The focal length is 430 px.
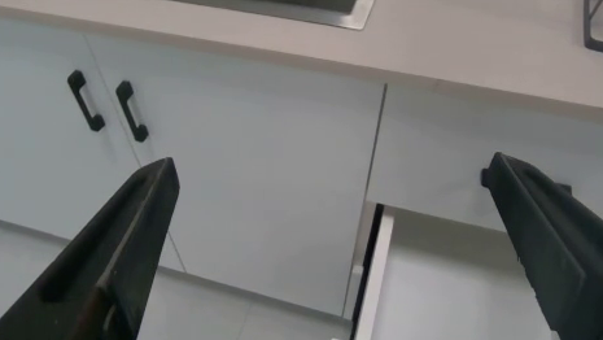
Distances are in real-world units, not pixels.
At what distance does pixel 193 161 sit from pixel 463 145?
15.76 inches

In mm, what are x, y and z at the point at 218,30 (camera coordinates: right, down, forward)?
(-94, -157, 487)

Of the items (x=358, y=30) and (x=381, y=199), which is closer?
(x=358, y=30)

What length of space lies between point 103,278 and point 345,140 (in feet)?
1.60

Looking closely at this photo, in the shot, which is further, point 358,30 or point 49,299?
point 358,30

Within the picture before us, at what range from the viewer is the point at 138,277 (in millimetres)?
95

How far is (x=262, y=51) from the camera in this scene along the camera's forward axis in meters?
0.47

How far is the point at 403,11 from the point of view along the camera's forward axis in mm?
540

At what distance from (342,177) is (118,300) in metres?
0.54

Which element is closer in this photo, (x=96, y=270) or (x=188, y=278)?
(x=96, y=270)

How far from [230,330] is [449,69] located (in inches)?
32.92

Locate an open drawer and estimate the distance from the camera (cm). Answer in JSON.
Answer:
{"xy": [459, 321], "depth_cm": 68.9}

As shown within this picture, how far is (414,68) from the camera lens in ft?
1.47

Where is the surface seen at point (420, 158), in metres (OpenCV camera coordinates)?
(0.153, -0.014, 0.544)

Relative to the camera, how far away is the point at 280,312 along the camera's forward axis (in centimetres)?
106.3

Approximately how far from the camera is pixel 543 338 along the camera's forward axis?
0.67 m

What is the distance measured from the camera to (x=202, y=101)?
56.8 centimetres

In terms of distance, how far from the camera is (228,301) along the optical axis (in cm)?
107.7
